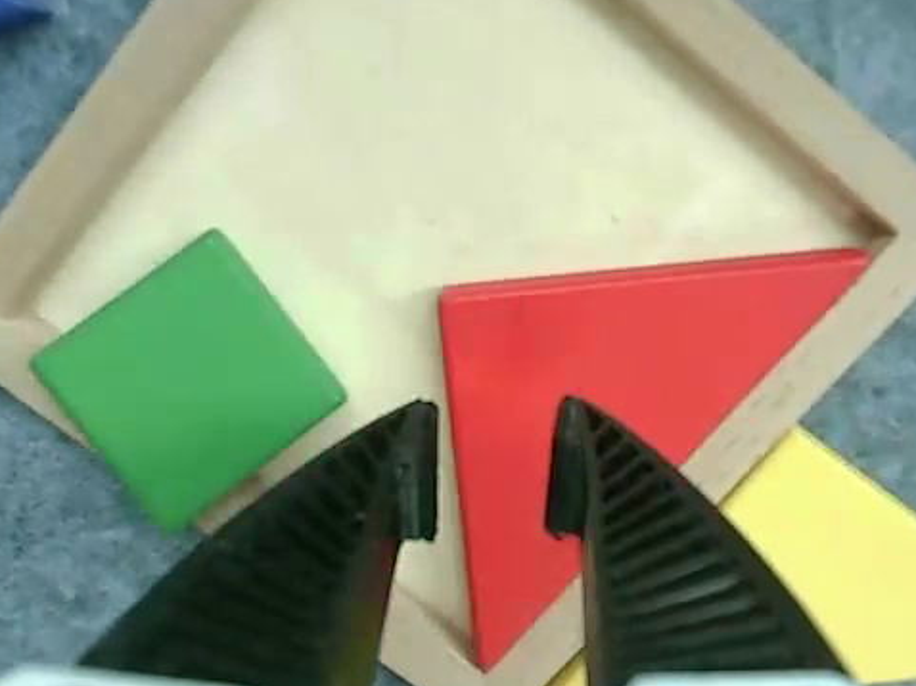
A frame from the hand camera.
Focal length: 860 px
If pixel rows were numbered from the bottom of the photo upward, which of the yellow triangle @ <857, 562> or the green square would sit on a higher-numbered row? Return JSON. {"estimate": "the green square"}
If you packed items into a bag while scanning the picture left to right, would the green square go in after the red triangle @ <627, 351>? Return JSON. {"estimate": "no"}
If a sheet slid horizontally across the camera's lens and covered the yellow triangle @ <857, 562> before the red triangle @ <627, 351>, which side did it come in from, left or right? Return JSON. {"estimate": "right"}
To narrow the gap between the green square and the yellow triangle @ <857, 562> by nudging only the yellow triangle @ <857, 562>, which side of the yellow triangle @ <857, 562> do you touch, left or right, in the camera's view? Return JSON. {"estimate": "right"}
